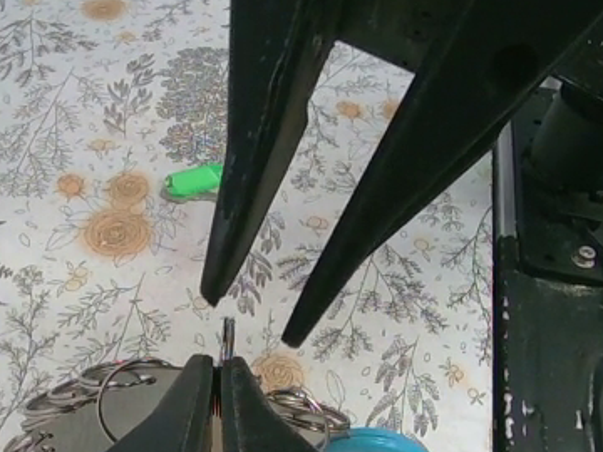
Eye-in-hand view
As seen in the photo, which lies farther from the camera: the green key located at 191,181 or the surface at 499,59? The green key located at 191,181
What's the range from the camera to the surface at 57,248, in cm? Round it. Approx. 39 cm
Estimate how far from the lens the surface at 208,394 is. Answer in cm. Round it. Approx. 11 cm
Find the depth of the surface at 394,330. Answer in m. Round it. Approx. 0.38 m
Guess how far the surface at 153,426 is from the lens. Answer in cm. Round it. Approx. 10 cm
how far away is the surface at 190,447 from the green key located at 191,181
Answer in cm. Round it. Approx. 36 cm
